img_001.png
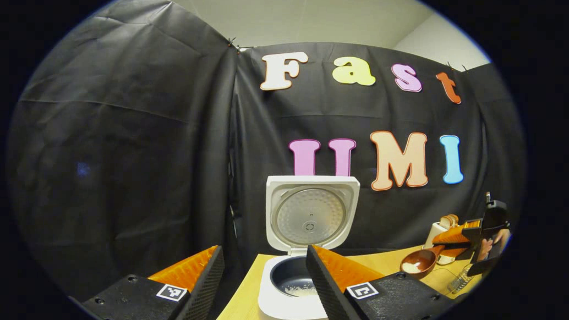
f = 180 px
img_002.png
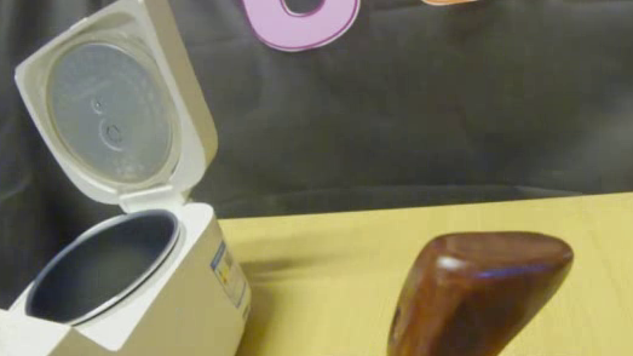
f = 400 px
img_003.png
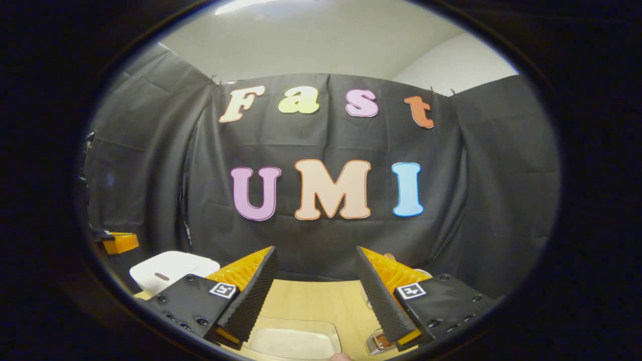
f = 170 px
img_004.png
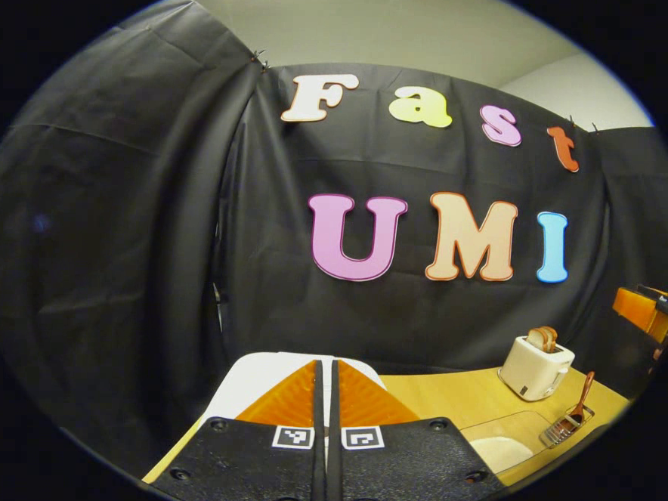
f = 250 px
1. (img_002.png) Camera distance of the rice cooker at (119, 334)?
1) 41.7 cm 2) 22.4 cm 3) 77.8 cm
2
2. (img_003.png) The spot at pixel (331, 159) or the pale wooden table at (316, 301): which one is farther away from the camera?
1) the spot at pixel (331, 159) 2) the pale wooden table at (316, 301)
1
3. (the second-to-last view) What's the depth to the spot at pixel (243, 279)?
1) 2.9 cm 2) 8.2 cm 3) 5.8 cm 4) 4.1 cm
2
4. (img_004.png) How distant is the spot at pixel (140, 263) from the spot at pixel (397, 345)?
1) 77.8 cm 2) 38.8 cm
1
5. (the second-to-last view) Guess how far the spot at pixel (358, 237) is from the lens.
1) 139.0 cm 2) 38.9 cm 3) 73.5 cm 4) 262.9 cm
3
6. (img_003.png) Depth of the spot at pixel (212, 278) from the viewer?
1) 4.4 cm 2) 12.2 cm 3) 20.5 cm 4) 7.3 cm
4
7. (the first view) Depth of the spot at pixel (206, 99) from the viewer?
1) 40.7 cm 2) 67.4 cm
2
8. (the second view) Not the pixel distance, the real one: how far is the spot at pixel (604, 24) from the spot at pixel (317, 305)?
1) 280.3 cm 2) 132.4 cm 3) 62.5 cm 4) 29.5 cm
3
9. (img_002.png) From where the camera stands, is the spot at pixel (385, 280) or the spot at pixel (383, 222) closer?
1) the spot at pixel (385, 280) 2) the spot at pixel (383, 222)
1
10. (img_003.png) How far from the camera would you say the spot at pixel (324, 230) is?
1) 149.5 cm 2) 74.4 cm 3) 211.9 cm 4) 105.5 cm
2
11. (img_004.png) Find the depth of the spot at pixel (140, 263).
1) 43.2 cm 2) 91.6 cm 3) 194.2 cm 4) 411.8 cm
1
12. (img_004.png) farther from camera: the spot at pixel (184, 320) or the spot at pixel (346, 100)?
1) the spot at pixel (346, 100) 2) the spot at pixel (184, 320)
1
